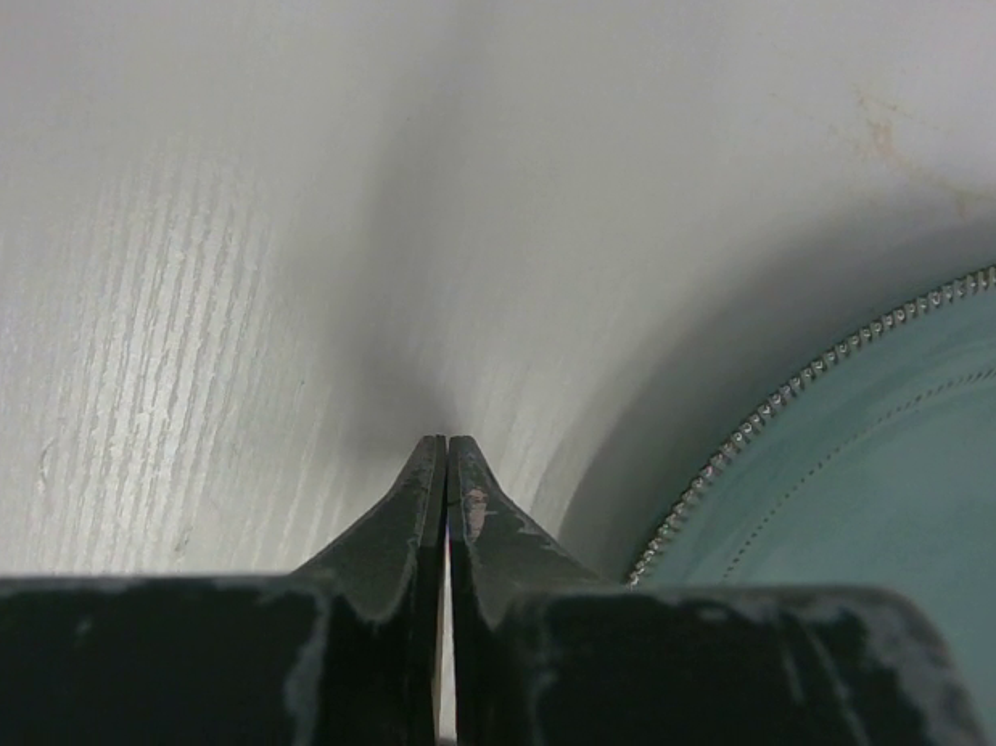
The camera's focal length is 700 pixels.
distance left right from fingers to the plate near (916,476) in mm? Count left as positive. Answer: -115
